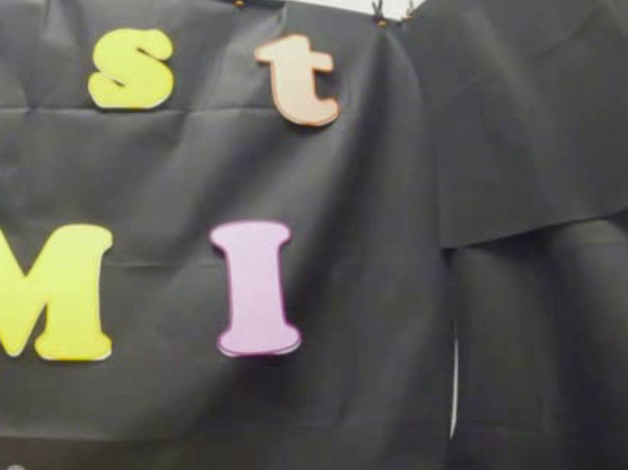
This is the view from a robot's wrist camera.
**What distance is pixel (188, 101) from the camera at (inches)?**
45.4 in.

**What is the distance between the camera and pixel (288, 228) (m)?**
1.069 m.

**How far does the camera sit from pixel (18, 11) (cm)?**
109.6 cm.

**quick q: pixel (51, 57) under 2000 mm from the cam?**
Yes.

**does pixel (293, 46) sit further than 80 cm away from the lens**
Yes.

